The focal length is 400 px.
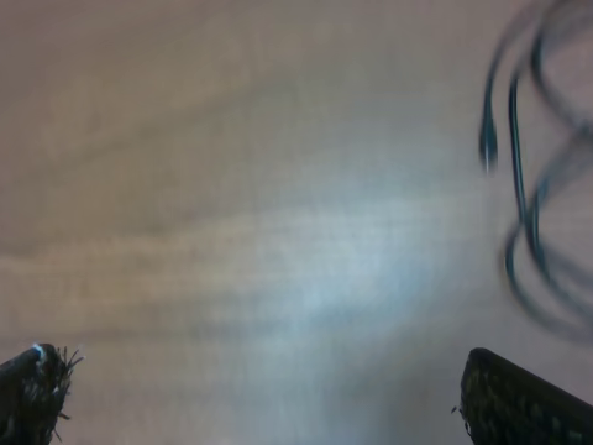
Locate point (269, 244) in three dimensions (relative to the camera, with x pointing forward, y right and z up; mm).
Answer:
(309, -21, -17)

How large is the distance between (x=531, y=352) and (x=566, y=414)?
0.225 metres

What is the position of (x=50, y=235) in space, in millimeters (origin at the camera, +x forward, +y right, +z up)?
(351, -226, -12)

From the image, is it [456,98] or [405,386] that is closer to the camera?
[405,386]

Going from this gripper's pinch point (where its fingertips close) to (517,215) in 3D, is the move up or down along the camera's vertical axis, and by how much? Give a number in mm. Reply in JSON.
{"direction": "up", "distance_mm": 39}

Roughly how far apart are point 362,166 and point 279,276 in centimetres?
10.4

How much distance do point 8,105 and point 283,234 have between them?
0.328 metres

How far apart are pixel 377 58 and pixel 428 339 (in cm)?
21.5

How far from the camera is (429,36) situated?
31.7cm

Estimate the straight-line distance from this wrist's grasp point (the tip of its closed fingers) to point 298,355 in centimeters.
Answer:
20.4

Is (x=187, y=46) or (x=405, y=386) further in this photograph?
(x=187, y=46)

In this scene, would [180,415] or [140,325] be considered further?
[140,325]

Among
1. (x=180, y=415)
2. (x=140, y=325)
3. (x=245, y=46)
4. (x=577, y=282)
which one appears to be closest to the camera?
(x=577, y=282)

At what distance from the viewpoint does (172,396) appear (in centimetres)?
30.1

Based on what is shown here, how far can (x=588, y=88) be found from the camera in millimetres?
287

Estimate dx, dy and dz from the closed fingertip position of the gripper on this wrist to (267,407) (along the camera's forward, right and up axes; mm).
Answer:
(192, -14, -98)

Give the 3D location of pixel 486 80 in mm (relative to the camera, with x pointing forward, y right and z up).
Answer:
(302, 138, 104)

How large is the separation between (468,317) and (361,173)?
124mm

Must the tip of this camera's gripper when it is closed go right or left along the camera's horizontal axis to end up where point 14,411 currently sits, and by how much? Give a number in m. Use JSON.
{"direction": "left", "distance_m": 0.047}

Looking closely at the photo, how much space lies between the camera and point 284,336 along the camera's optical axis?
29.4 cm

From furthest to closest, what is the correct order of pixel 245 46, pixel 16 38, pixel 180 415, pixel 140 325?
pixel 16 38
pixel 245 46
pixel 140 325
pixel 180 415

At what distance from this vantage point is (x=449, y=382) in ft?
0.878

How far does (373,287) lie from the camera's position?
0.289 metres

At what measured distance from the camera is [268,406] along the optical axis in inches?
11.27

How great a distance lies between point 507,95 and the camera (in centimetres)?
29.6

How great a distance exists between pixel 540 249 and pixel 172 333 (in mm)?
270

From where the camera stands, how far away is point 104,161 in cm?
35.5
